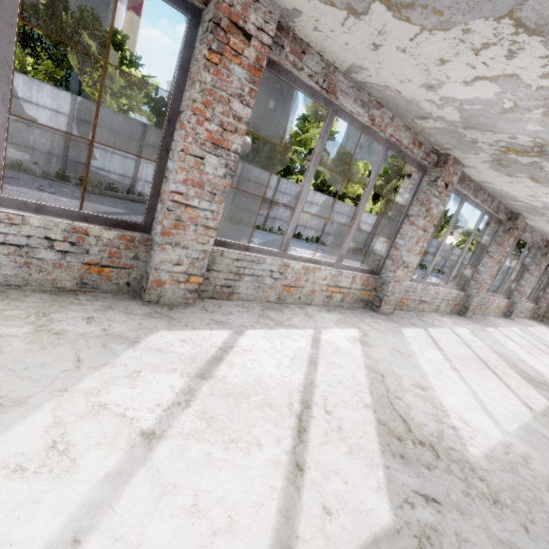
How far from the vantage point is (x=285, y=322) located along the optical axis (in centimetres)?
415

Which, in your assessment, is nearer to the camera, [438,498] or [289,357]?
[438,498]

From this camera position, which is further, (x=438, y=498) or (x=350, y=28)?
(x=350, y=28)

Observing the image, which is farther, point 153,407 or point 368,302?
point 368,302

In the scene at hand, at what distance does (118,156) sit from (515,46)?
16851 millimetres

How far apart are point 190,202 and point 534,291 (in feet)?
58.4

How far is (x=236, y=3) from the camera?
8.83 ft

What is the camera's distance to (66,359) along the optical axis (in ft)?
7.26

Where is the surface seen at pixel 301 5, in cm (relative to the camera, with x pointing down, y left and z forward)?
(-243, -25, 275)

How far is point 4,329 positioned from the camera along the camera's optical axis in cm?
230

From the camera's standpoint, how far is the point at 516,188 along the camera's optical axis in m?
5.98

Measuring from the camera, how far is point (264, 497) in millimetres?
1719

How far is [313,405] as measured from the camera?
2653mm

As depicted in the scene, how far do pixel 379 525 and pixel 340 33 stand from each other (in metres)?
4.01

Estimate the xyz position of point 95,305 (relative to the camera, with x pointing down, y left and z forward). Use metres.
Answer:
(0.30, 1.75, 3.00)

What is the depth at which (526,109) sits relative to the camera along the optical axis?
3089 millimetres

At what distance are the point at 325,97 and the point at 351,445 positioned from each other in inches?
154

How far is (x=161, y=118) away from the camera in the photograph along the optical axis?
21156 millimetres

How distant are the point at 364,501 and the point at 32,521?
68.6 inches

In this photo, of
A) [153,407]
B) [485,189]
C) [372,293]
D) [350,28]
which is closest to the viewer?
[153,407]

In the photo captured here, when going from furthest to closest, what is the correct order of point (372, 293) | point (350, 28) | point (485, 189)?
point (485, 189), point (372, 293), point (350, 28)

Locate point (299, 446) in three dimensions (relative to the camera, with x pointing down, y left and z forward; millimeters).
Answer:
(1225, -182, 2151)

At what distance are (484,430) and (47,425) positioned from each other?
390 centimetres
